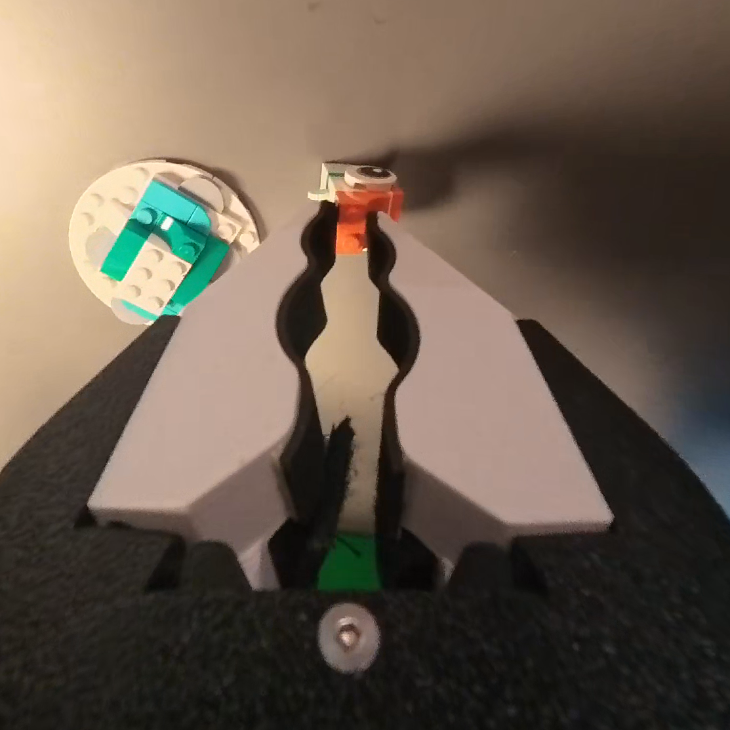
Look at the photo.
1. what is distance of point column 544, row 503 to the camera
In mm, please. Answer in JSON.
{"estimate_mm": 71}
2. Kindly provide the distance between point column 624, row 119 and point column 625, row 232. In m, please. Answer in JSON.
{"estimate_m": 0.04}
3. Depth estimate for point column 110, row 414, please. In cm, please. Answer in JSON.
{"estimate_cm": 8}
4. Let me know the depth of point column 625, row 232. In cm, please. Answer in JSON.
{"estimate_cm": 20}
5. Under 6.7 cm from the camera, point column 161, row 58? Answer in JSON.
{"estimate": false}
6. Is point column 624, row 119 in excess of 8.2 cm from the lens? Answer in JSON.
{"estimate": true}
